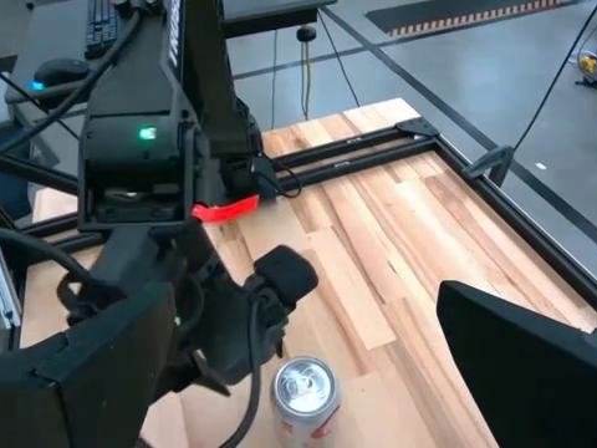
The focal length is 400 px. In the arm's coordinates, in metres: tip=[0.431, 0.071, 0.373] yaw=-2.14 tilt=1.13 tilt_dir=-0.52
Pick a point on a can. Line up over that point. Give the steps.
Can: at (305, 387)
Where the gripper would land: below the image
Gap right in the image ~ -0.008 m
Gap up in the image ~ 0.081 m
Image right, in the arm's axes = (cos(yaw), sin(yaw)) = (cos(-2.14), sin(-2.14)) = (-0.539, -0.842)
Image up, in the arm's axes = (-sin(yaw), cos(yaw)) = (0.842, -0.539)
Move = gap right * image right + gap up * image up = -0.008 * (-0.539, -0.842) + 0.081 * (0.842, -0.539) = (0.073, -0.037) m
Goal = tip + move = (0.431, 0.071) + (0.073, -0.037) = (0.504, 0.034) m
Length of the move = sqrt(0.073**2 + (-0.037)**2) = 0.082 m
Lined up before the move (within 0.02 m)? 0.082 >= 0.02, so no
